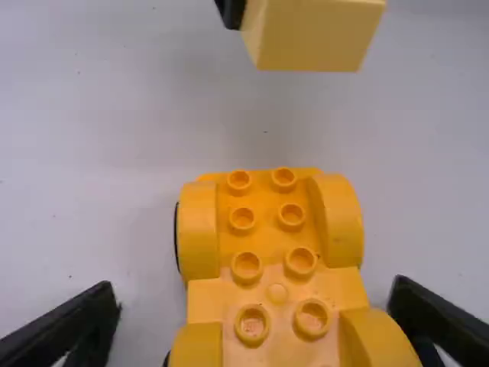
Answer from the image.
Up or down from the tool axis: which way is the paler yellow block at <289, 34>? up
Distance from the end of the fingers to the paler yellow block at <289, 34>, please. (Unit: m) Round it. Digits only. 0.08
